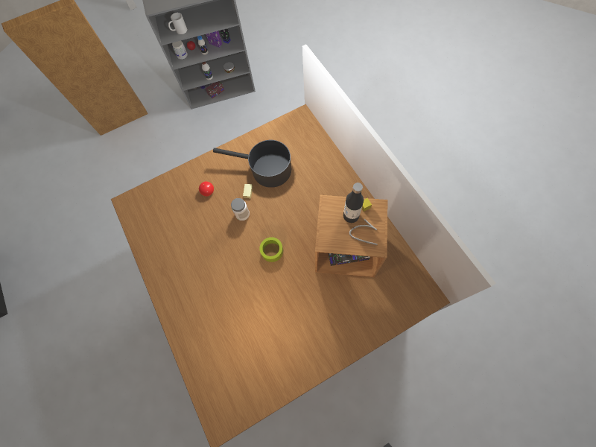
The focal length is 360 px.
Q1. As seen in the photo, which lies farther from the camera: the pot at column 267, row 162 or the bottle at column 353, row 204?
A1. The farther one is the pot.

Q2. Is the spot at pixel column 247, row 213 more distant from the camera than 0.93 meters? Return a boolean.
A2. true

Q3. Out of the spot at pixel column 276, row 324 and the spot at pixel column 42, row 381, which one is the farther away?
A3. The more distant is the spot at pixel column 42, row 381.

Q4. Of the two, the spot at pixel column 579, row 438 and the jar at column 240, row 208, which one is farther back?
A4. The spot at pixel column 579, row 438 is more distant.

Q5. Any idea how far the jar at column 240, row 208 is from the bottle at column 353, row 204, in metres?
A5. Roughly 0.59 meters in a straight line.

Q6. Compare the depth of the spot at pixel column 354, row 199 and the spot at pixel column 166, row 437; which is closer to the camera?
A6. The spot at pixel column 354, row 199 is closer.

